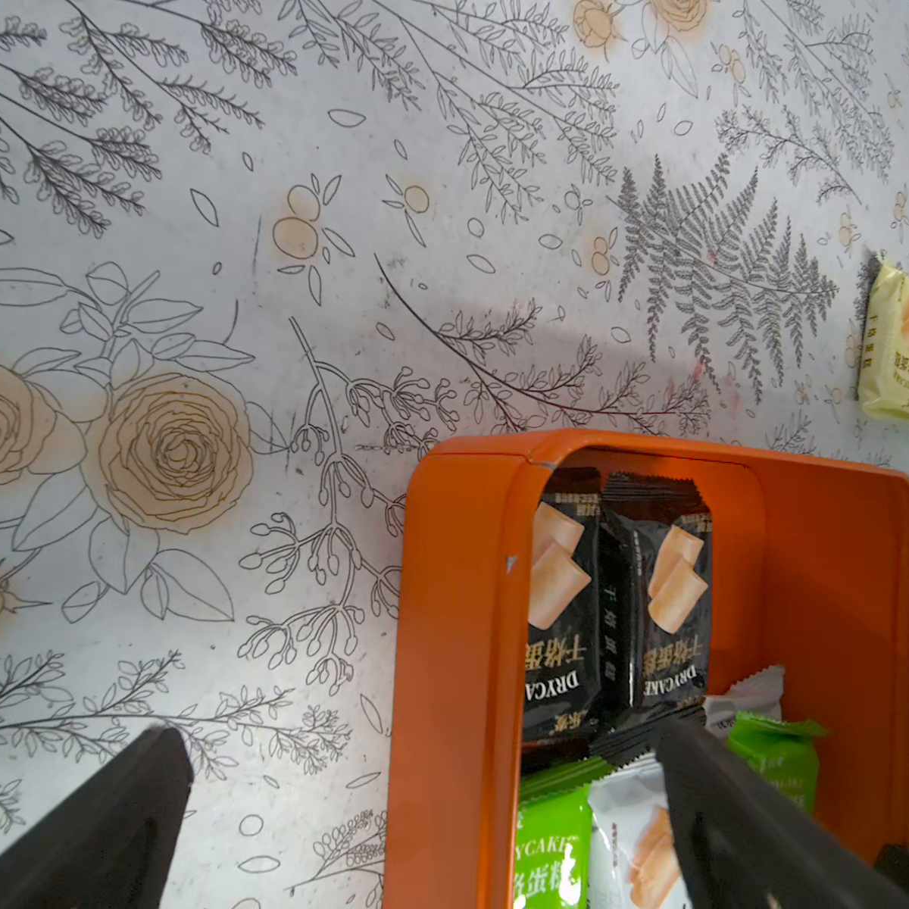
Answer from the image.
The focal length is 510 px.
Prompt: What is the remaining forward travel for the fingers to reach the orange plastic storage box at [815, 525]? Answer in a sentence.
Response: The axial distance from the jaws to the orange plastic storage box at [815, 525] is 4.8 in.

Prompt: Distance of the green packet at [769, 743] from the gripper fingertips? Answer in a sentence.
Response: From the fingertips, the distance to the green packet at [769, 743] comes to 7.3 in.

Prompt: Forward distance along the gripper's pointing direction, fingertips to the pale yellow packet at [901, 326]? Answer in a sentence.
Response: The approach depth from the fingertips to the pale yellow packet at [901, 326] is about 8.2 in.

Prompt: In the eye-in-hand camera, how far vertically is the pale yellow packet at [901, 326] from the gripper's approach line? Answer in a sentence.
Response: In the wrist camera image, the vertical offset of the pale yellow packet at [901, 326] from the gripper's pointing line is 0.9 in up.

Prompt: Identify whether the pale yellow packet at [901, 326] is left or right of the gripper in the image. Answer in a sentence.
Response: For alignment with the pale yellow packet at [901, 326], the direction of travel is right.

Prompt: Give the horizontal offset in the image from the fingertips to the orange plastic storage box at [815, 525]. Answer in a sentence.
Response: The lateral move that lines the hand up with the orange plastic storage box at [815, 525] is 6.9 in right.

